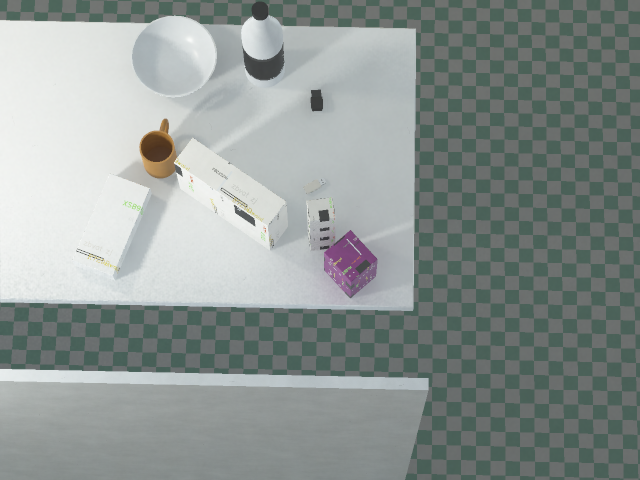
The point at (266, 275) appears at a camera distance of 3.66 metres.
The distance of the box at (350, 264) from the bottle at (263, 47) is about 0.43 metres.
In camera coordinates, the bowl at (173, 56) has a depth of 3.77 metres.
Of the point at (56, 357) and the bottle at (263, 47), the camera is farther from the point at (56, 357).
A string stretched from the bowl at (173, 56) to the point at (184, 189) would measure 0.27 metres.
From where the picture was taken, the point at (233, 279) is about 3.66 metres away.
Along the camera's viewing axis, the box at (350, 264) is 3.53 metres out.
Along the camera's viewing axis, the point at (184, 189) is 3.68 metres out.
